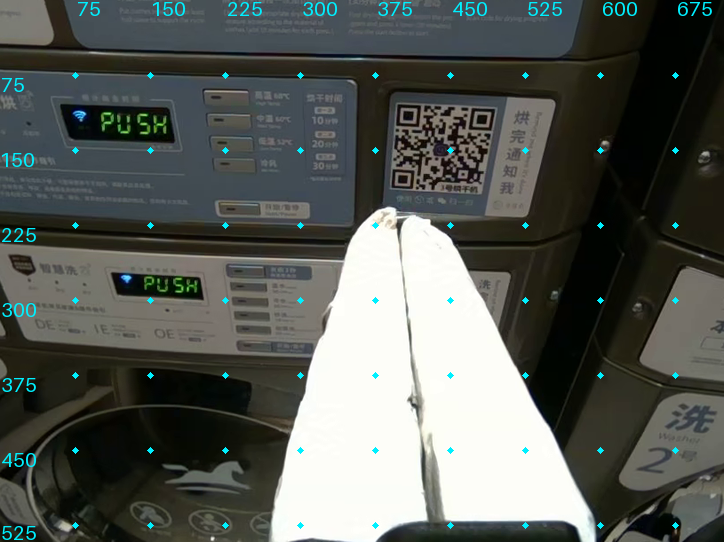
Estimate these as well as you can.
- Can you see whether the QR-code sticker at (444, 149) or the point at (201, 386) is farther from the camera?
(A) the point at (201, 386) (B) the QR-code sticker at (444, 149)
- (A)
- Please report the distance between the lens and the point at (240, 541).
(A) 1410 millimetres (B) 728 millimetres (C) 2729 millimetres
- (B)
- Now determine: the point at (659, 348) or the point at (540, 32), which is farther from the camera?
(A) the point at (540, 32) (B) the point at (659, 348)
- (B)
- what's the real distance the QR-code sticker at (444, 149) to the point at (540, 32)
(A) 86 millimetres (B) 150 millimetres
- (A)
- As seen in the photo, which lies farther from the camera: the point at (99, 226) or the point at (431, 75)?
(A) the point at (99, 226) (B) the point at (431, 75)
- (A)
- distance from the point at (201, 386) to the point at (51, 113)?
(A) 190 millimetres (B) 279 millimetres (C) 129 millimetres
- (B)
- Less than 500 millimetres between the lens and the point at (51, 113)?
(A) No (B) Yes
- (B)
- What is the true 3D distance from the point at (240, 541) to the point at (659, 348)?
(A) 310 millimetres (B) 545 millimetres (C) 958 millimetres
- (B)
